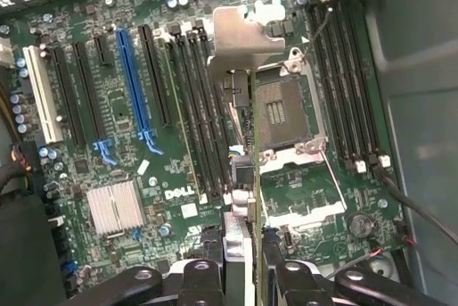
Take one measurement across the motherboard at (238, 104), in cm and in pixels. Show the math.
Real size ≈ 30.4 cm
Endpoints: (39, 150), (374, 73)
Apparent size = √((374 − 39)² + (150 − 73)²) = 344 px
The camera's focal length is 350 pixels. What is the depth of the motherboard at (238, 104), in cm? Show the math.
Distance = focal length × real size / apparent size = 350 × 30.4 / 344 = 30.9 cm
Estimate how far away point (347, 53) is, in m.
0.301
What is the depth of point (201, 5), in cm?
30.5
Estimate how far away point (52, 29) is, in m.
0.313
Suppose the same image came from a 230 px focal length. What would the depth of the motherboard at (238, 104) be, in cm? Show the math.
Distance = focal length × real size / apparent size = 230 × 30.4 / 344 = 20.3 cm
